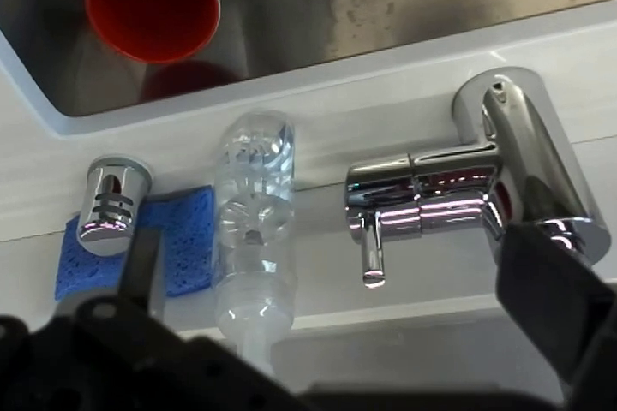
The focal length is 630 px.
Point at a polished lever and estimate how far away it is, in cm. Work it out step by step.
Position in the image: (501, 180)
Edge pixels: (345, 187), (577, 162)
Span in pixels = sqrt((577 - 345)^2 + (187 - 162)^2) = 233 px
True span: about 11.5 cm
Distance from the camera = focal length * true span / span in pixels = 630 * 11.5 / 233 = 31.1 cm
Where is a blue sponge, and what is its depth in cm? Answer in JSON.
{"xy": [182, 214], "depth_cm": 42.9}
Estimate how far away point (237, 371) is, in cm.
9.1
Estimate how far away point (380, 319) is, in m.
0.376
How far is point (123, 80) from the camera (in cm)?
44.2
